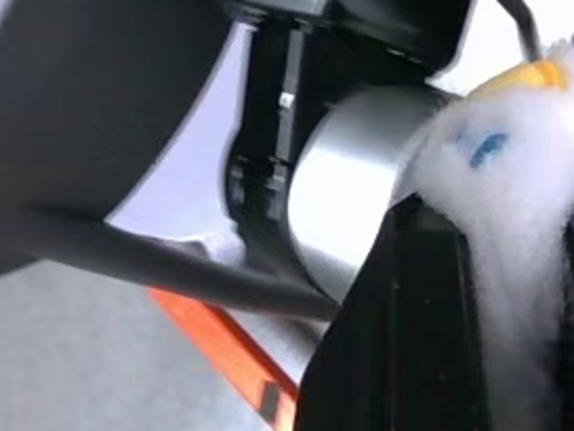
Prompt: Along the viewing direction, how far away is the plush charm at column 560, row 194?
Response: 8.1 centimetres

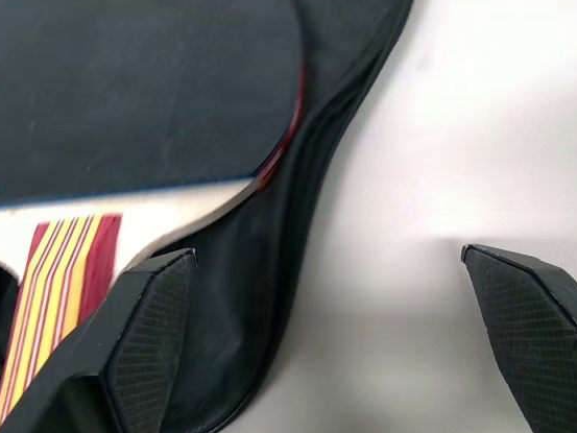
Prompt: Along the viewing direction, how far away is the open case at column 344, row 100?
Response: 13.4 centimetres

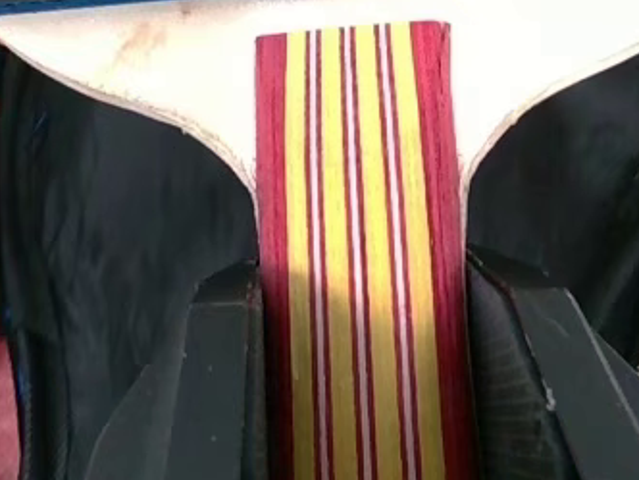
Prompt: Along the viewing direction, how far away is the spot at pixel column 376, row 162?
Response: 9.2 centimetres

